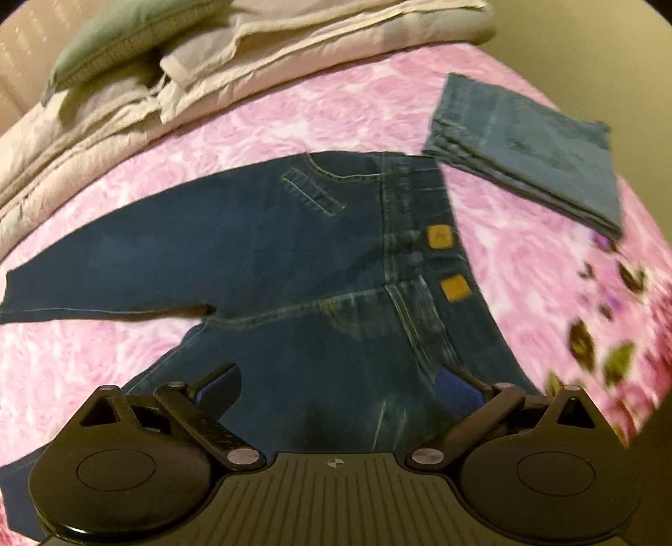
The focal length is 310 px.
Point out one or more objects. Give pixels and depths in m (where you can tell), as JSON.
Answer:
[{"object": "waistband", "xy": [433, 203], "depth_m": 0.328}, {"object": "green pillow", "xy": [125, 33]}]

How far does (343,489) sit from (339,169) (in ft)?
1.20

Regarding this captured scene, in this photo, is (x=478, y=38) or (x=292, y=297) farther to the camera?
(x=478, y=38)

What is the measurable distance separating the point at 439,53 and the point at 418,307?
1.964 ft

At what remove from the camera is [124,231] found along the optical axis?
38.9 centimetres

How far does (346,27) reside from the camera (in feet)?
1.46

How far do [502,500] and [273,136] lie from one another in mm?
511

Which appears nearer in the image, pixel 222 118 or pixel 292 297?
pixel 292 297

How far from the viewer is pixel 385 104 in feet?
1.49

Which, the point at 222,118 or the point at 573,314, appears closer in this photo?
the point at 573,314

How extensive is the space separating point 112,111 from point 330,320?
557mm

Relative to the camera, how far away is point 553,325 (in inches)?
11.09

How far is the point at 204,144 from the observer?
0.46 meters

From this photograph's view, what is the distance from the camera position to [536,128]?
1.134ft

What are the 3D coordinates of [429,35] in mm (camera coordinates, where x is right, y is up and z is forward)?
(203, 559, 493)

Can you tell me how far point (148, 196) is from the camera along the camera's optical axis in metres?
0.41

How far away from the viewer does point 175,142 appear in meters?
0.47

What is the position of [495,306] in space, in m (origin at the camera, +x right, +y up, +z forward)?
(0.168, -0.017, 0.300)
